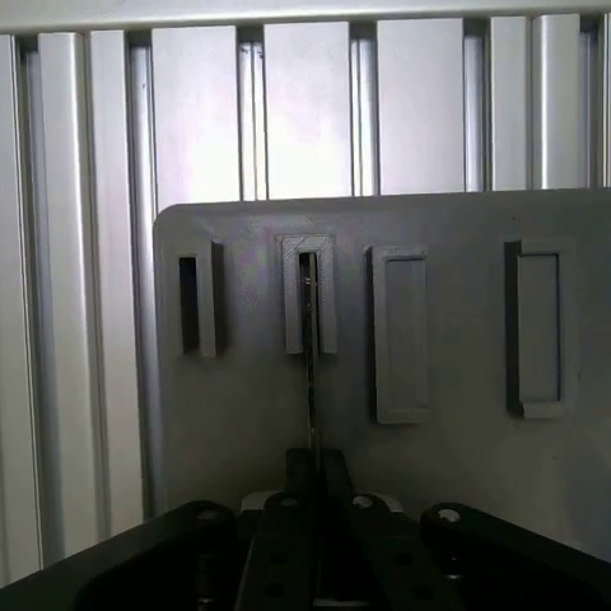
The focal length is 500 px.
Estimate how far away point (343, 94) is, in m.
0.176
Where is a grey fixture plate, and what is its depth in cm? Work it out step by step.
Pixel: (561, 467)
Edge pixels: (416, 196), (416, 512)
Size in pixels = 512 - 196 = 316 px
Physical size: about 10.9 cm
Distance = focal length * physical size / size in pixels = 500 * 10.9 / 316 = 17.2 cm
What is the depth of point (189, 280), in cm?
15.2
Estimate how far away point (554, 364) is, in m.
0.163
